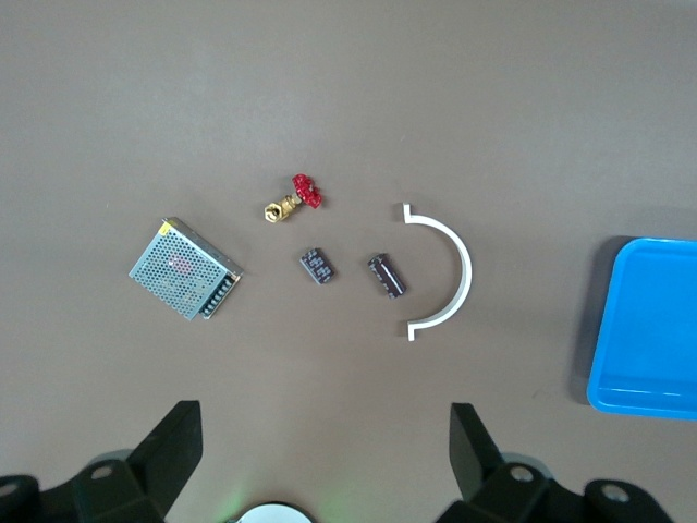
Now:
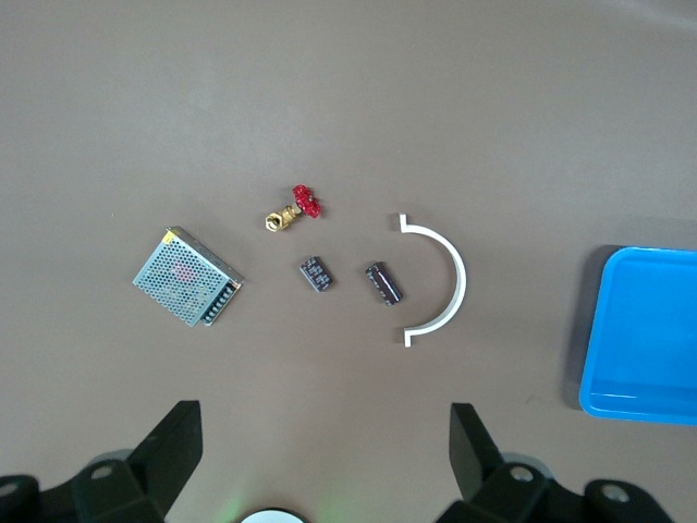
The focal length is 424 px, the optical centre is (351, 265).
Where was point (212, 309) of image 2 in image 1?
[211, 302]
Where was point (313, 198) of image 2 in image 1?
[313, 188]
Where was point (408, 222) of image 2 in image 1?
[413, 213]
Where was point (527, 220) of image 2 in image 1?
[536, 210]
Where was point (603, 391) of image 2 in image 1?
[611, 386]
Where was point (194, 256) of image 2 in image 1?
[191, 248]
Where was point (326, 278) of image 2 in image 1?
[327, 270]
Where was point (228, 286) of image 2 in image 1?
[226, 278]
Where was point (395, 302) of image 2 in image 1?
[399, 295]
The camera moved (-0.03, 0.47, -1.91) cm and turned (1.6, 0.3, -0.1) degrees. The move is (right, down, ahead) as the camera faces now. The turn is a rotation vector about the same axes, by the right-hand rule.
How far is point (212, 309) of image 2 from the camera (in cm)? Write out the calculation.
In image 1: (211, 302)
Lens distortion: small
Corrected for the turn = (211, 302) rotated by (-1.6, -0.3, 0.1) degrees = (208, 314)
Shift in y = 314 - 309 = 5 px, too small to triangulate
Depth by eye: about 63.2 cm
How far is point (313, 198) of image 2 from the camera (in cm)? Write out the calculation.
In image 1: (313, 188)
Lens distortion: small
Corrected for the turn = (313, 188) rotated by (-1.6, -0.3, 0.1) degrees = (311, 200)
Shift in x = 311 - 313 = -2 px, too small to triangulate
Depth by eye: about 61.5 cm
